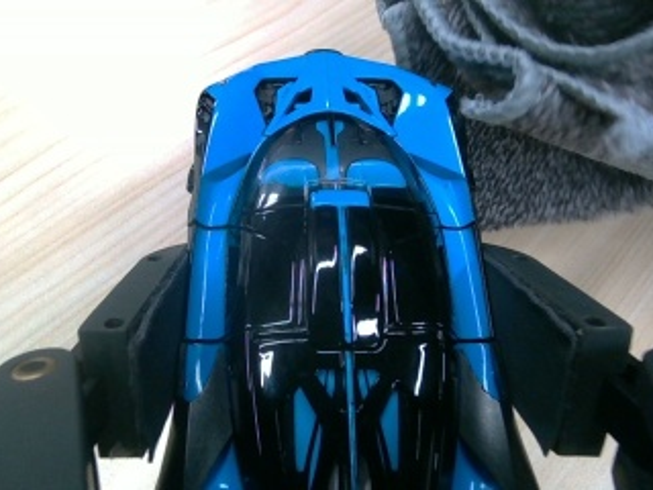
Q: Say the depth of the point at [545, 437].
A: The depth is 7.2 centimeters.
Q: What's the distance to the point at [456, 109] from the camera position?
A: About 10.1 centimeters.
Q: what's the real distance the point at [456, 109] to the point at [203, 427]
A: Close to 8.3 centimeters.
